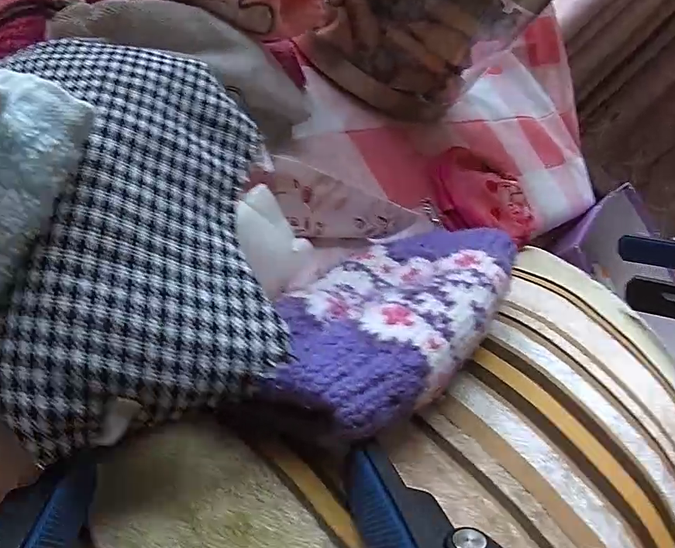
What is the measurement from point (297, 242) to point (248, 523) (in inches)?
3.93

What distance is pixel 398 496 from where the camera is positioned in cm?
9.3

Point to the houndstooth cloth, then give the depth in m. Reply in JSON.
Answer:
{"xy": [142, 279], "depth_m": 0.091}

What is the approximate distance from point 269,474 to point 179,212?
0.236ft

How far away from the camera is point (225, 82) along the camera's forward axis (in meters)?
0.17

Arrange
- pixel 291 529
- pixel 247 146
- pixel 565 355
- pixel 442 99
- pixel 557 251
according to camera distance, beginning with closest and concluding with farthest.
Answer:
pixel 291 529 < pixel 247 146 < pixel 565 355 < pixel 442 99 < pixel 557 251

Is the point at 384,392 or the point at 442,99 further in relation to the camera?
the point at 442,99

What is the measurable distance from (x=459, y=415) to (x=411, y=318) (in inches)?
1.62

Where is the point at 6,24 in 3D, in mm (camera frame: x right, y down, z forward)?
(-101, -87, 114)

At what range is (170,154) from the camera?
109 millimetres

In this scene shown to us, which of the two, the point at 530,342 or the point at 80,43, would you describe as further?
the point at 530,342

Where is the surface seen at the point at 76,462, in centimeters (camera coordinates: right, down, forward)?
(-5.7, 4.2, 8.9)

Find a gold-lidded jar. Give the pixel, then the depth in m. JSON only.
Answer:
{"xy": [436, 8], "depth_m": 0.235}

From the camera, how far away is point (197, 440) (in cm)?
12.5

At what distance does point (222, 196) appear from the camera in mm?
117

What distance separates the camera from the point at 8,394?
7.4 centimetres

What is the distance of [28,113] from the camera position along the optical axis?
74 mm

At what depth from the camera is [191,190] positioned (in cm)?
10.9

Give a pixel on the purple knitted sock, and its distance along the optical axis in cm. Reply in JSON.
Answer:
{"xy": [390, 333], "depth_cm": 12.4}

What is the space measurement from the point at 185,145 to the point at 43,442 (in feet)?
0.26
